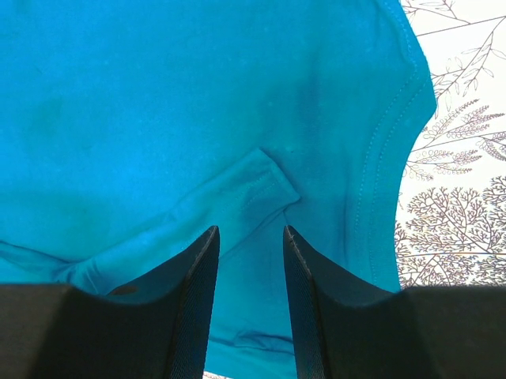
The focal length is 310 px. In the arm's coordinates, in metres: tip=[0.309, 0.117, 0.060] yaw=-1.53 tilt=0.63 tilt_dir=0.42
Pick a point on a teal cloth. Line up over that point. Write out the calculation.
Teal cloth: at (160, 120)
Spot straight below the gripper: (269, 205)
Offset right in the picture ≈ -0.070 m
Offset up in the picture ≈ 0.049 m
Picture right, in the arm's axes = (cos(yaw), sin(yaw)) = (cos(-1.53), sin(-1.53)) = (0.041, -0.999)
Picture up, in the arm's axes = (-sin(yaw), cos(yaw)) = (0.999, 0.041)
Move = offset right × picture right + offset up × picture up = -0.070 × (0.041, -0.999) + 0.049 × (0.999, 0.041) = (0.046, 0.072) m
Target = tip + move = (0.309, 0.117) + (0.046, 0.072) = (0.355, 0.189) m
Length of the move = √(0.046² + 0.072²) = 0.085 m
Lined up before moving (within 0.02 m)? 0.085 ≥ 0.02, so no
